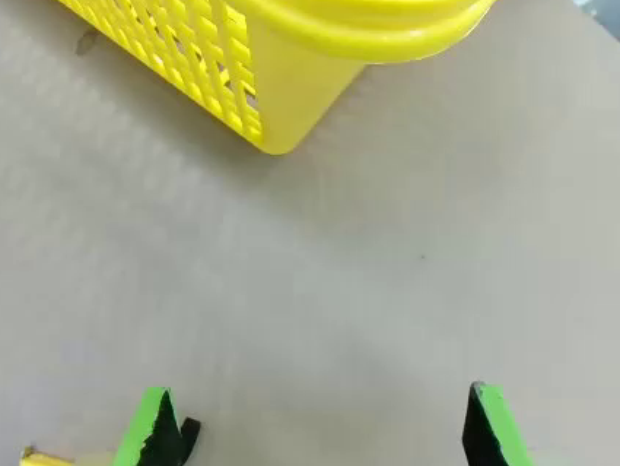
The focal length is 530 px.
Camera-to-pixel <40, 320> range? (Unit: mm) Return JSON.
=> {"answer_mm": 235}
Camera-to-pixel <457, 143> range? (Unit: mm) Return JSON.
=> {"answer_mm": 280}
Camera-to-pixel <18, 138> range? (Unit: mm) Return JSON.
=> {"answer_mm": 250}
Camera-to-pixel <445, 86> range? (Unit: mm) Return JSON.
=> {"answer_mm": 286}
